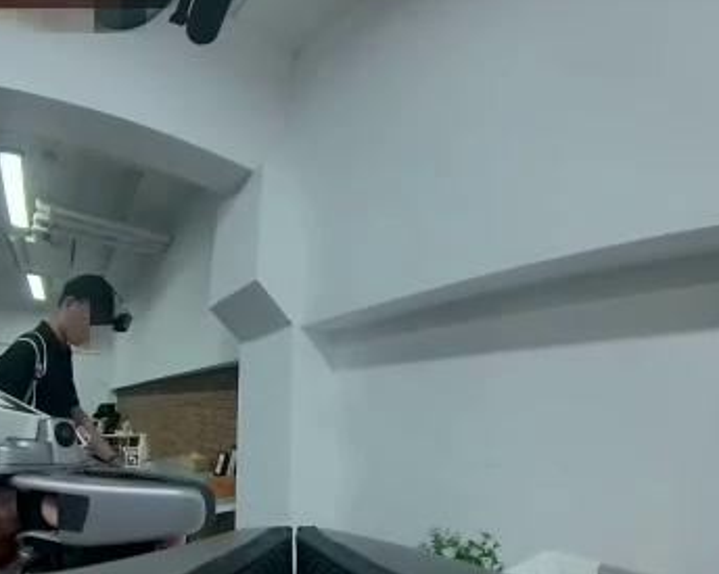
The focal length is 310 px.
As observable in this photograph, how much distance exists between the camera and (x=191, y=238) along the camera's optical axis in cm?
271.3

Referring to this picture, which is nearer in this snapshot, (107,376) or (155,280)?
(155,280)

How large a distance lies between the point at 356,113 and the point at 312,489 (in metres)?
1.46

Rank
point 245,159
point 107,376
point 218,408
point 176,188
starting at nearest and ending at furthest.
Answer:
point 245,159 → point 218,408 → point 176,188 → point 107,376

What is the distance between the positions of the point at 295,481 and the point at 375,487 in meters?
0.28

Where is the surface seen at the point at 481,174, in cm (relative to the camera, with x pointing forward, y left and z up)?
(81.6, -31.0, 29.2)

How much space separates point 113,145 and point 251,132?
614mm

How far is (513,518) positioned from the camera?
2.062ft

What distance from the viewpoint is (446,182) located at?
2.903 feet

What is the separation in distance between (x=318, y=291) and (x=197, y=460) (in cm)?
170.6

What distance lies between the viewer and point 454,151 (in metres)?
0.89

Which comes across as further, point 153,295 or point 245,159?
point 153,295

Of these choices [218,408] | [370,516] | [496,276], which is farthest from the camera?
[218,408]

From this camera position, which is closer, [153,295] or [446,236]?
[446,236]

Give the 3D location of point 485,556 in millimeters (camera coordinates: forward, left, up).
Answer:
(465, -277, -500)

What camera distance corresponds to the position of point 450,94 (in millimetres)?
958

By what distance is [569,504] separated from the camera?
1.854 feet

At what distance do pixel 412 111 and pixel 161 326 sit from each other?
284.3 cm

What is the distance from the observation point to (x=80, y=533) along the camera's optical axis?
0.244 feet

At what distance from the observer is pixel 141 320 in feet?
10.80

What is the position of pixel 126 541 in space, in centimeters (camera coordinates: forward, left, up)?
(8.4, 10.1, -10.8)

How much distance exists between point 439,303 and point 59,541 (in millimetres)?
936

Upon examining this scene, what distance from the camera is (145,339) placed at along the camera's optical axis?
119.83 inches
